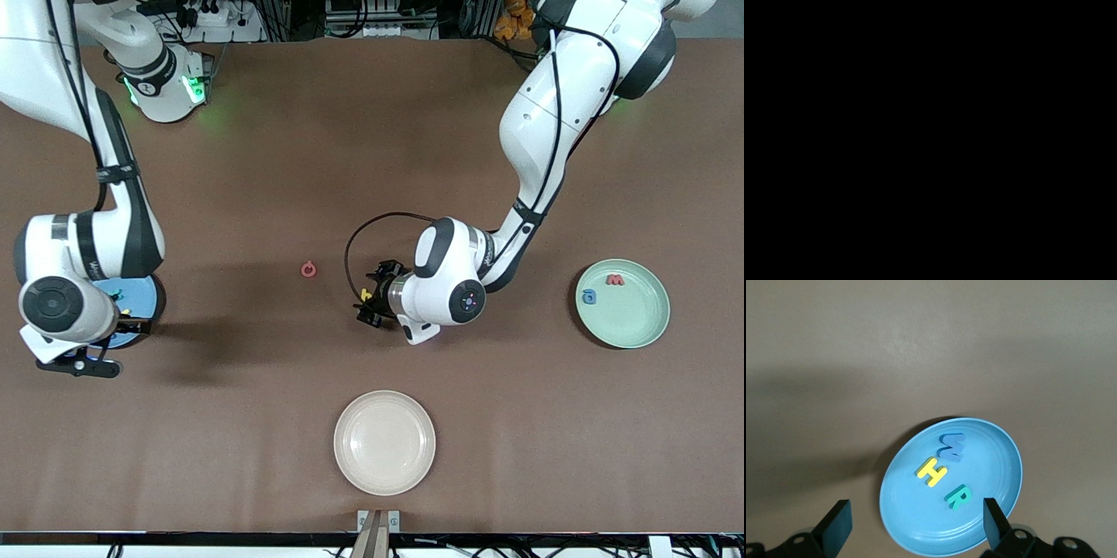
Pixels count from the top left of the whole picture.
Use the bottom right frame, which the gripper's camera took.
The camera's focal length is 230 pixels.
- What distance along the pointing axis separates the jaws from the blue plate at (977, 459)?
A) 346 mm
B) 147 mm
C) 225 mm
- B)
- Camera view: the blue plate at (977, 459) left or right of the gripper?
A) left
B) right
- B)
